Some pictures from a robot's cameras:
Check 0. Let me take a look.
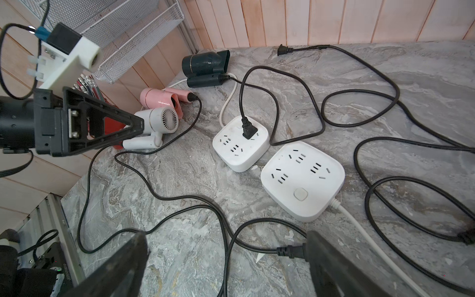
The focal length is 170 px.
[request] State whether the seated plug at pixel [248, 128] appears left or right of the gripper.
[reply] right
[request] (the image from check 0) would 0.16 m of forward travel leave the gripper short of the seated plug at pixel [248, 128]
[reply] Yes.
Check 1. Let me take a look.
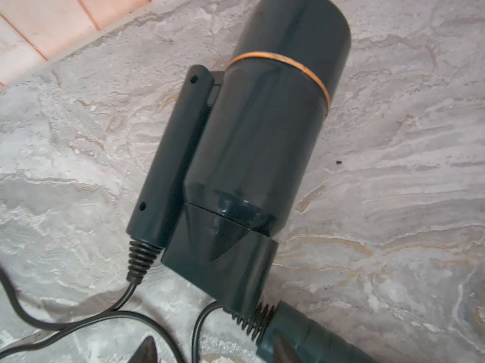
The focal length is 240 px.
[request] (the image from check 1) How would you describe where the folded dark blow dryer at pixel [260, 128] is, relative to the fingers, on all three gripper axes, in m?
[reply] right 0.021, up 0.068, forward 0.065
